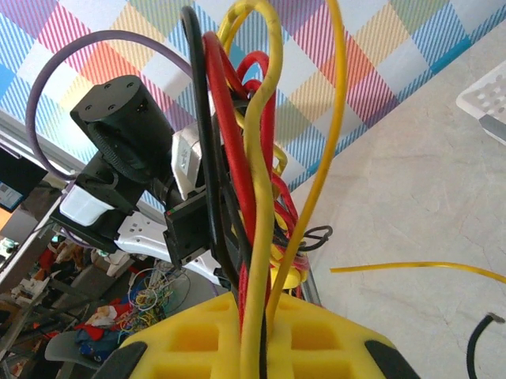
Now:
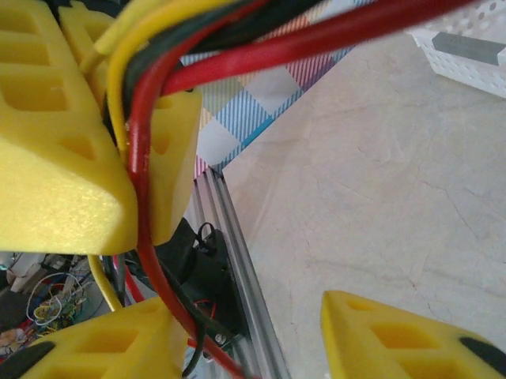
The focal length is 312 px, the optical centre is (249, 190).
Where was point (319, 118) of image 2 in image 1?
[378, 159]
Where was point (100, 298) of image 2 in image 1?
[184, 293]
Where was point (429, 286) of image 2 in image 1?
[459, 325]
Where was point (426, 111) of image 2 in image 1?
[475, 170]
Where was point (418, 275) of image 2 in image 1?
[451, 316]
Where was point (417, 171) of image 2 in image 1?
[461, 226]
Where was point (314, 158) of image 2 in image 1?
[372, 197]
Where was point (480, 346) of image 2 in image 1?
on the gripper
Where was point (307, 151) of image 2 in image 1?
[367, 189]
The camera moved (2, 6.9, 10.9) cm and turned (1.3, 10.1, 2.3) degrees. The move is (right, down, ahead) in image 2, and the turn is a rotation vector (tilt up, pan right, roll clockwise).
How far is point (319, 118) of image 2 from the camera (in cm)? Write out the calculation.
Same point in image 1: (378, 159)
Lens distortion: small
With the camera's turn undone = (378, 159) rotated by (-1.3, -10.1, -2.3) degrees = (316, 164)
Parallax in y = 164 - 118 = 46 px
Pixels from centre = 164 - 190 = -26 px
Depth = (focal length * move down - pixels from centre * move ahead) / parallax = (312 * 6.9 - (-26) * 10.9) / 46 = (2152.8 - (-283.4)) / 46 = 2436.2 / 46 = 53.0 cm
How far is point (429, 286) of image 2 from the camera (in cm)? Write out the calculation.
Same point in image 1: (459, 325)
Lens distortion: small
With the camera's turn undone = (459, 325) rotated by (-1.3, -10.1, -2.3) degrees = (393, 313)
Parallax in x = 393 - 429 = -36 px
Pixels from centre = 393 - 249 = 144 px
Depth = (focal length * move right - pixels from centre * move ahead) / parallax = (312 * 2 - 144 * 10.9) / (-36) = (624 - 1569.6) / (-36) = -945.6 / (-36) = 26.3 cm
